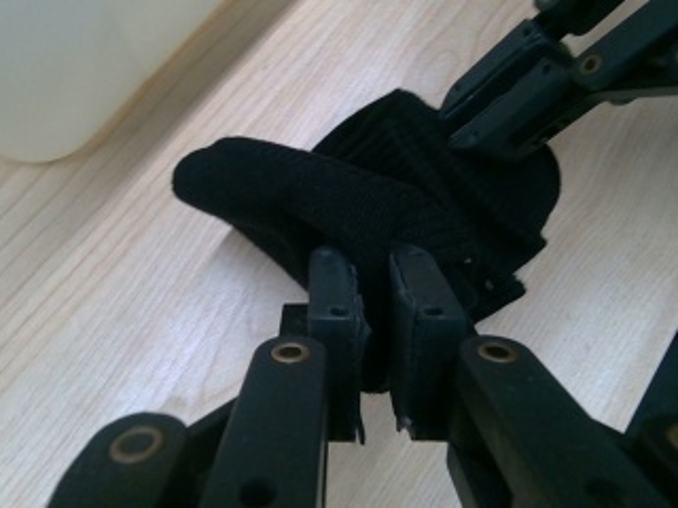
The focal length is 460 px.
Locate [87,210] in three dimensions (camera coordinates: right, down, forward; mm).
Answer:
(-95, -16, 169)

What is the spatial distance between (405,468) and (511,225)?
0.089 m

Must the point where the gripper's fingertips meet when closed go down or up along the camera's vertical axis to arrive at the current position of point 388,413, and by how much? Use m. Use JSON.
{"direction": "down", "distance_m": 0.048}

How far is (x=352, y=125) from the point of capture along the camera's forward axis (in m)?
0.146

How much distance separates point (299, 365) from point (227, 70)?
0.505 ft

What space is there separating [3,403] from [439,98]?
199 mm

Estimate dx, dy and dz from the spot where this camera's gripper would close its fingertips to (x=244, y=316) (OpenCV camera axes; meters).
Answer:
(-0.039, 0.015, 0.051)

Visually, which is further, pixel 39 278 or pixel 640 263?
pixel 640 263

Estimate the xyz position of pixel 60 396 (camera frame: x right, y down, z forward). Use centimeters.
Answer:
(-9.6, 4.9, 15.3)

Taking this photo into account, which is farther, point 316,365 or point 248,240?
point 248,240

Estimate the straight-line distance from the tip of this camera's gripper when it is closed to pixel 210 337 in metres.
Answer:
0.074

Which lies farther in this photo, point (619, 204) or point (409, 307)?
point (619, 204)

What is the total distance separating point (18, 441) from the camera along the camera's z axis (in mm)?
149

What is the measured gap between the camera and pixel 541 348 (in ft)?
0.560

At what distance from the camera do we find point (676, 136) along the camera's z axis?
196mm

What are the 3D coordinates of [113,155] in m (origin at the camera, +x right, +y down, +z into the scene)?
(-0.088, -0.038, 0.174)

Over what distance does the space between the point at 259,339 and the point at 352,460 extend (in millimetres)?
52

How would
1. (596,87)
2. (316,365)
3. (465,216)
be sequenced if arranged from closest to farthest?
1. (316,365)
2. (596,87)
3. (465,216)

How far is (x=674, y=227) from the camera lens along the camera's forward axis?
0.186 m

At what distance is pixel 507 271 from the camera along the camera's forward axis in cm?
15.5

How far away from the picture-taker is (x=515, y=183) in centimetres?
15.7

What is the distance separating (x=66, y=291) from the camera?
0.161 meters

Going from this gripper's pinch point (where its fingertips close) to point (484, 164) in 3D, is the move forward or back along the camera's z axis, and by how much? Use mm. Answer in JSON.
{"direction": "forward", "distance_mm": 38}

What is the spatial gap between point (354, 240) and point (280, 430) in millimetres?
50

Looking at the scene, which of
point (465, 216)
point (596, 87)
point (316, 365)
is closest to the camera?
point (316, 365)

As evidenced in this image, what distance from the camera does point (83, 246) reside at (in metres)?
0.165

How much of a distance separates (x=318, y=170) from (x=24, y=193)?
13.2 cm
